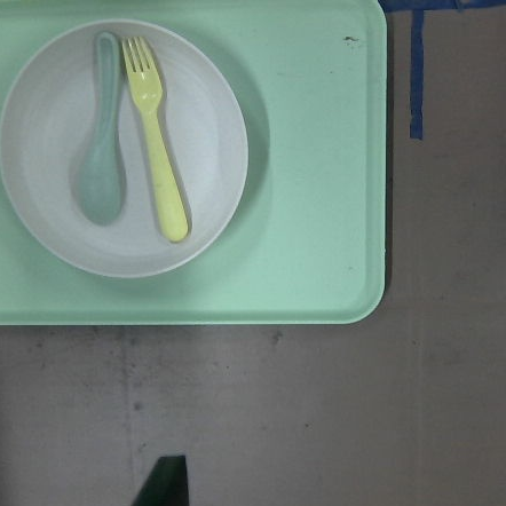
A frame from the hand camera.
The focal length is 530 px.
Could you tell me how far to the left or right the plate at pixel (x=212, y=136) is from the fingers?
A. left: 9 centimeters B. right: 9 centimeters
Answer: A. left: 9 centimeters
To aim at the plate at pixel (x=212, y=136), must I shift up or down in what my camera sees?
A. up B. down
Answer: A. up
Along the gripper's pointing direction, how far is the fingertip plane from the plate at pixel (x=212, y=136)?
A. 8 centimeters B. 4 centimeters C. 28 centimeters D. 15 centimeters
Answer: C. 28 centimeters
